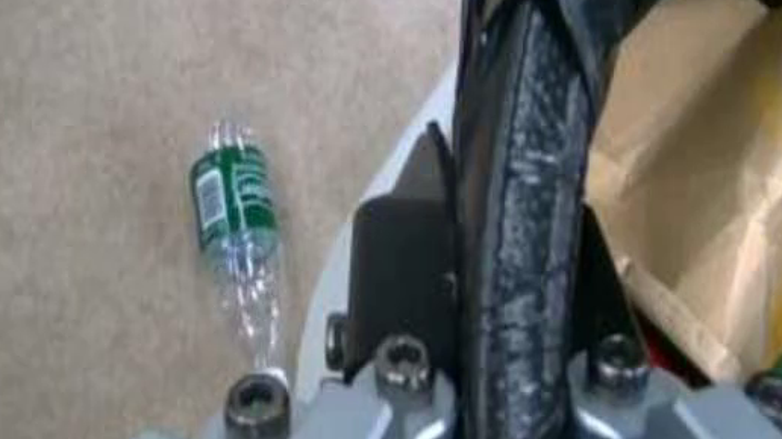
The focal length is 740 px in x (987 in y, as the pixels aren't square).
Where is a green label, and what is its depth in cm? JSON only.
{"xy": [231, 176], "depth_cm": 55.6}
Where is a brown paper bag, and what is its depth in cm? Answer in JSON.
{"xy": [756, 143], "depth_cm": 14.8}
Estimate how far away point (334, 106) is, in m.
0.700
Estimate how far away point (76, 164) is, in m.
0.575
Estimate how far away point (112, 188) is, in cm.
57.8
